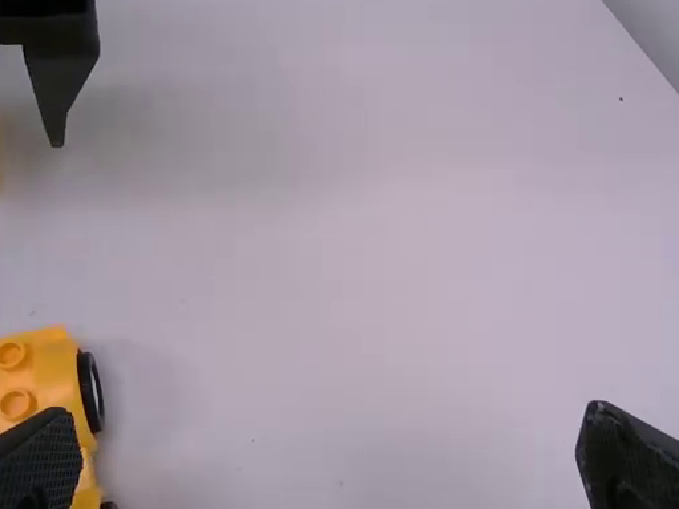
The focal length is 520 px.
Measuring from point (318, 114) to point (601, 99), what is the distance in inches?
7.46

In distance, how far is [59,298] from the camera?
0.634 ft

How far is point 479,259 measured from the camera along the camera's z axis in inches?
9.75

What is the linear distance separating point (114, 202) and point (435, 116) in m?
0.171

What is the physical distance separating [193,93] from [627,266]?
0.774 ft

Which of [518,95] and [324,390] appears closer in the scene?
[324,390]

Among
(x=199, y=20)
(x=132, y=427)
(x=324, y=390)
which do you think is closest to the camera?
(x=132, y=427)

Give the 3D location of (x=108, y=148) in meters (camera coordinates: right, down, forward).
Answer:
(-0.103, -0.047, 0.228)

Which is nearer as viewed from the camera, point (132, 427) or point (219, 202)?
point (132, 427)

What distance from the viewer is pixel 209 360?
0.196 m

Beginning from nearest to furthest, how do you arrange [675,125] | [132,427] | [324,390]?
[132,427], [324,390], [675,125]

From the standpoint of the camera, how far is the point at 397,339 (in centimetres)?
21.9

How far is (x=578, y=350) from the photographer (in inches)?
9.37

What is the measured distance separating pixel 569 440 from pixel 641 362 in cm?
5.8

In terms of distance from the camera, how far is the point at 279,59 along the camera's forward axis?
0.912 feet

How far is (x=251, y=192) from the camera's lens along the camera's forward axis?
0.770 feet

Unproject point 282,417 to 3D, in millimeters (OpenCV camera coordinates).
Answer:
(-21, 60, 193)

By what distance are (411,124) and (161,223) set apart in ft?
0.461

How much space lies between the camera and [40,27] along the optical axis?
141mm

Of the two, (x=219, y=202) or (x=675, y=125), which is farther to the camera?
(x=675, y=125)

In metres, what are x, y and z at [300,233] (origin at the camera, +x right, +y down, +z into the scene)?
(-0.017, -0.009, 0.231)

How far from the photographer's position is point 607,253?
270 millimetres

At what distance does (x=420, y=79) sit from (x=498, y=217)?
0.095 metres
